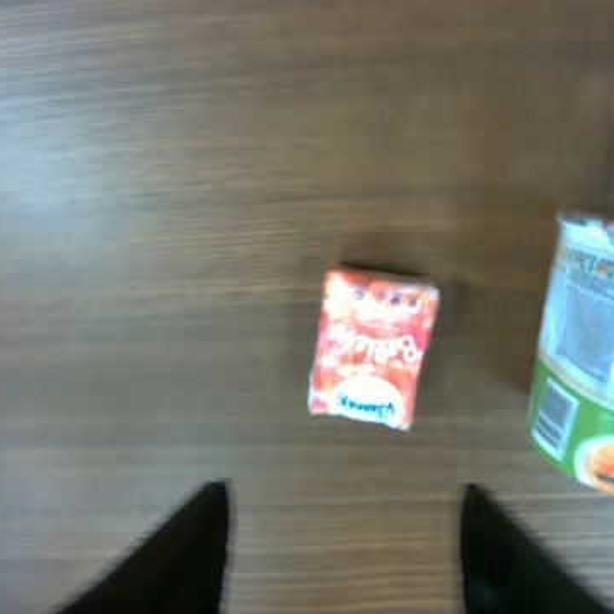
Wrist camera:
- Would a small leftward shift of the gripper, as seen by the wrist camera, take it toward or away from the barcode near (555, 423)?
A: toward
B: away from
- B
- To find the barcode in a copy of this photo flipped top-to-bottom, should you look on the right or left?
A: right
B: left
- A
